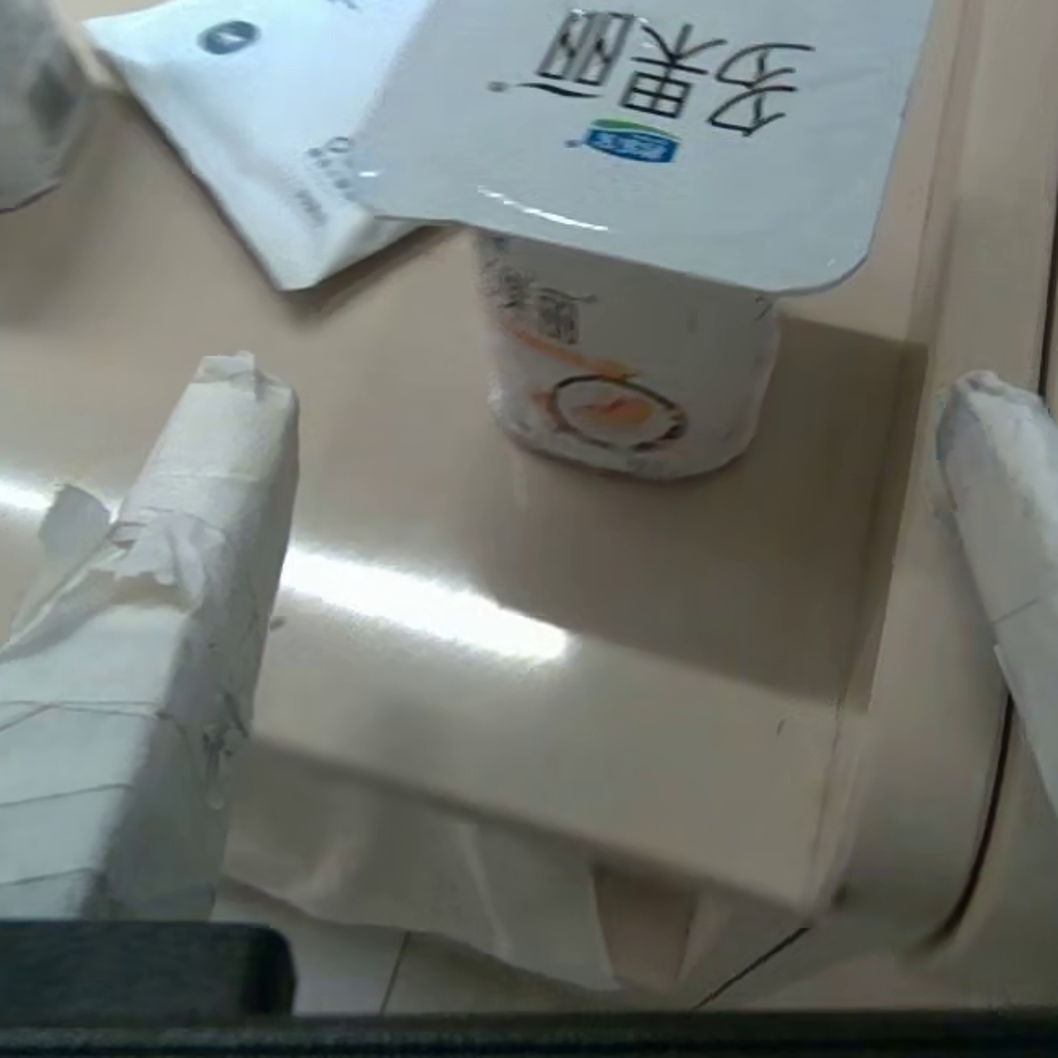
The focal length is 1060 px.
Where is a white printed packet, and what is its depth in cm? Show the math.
Location: (641, 112)
Opposite edges: (374, 111), (869, 240)
Apparent size = √((869 − 374)² + (240 − 111)²) = 512 px
Physical size ≈ 6.1 cm
Distance = focal length × physical size / apparent size = 1060 × 6.1 / 512 = 12.6 cm
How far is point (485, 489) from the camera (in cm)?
17.1
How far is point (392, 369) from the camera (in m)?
0.185
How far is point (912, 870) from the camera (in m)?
0.119
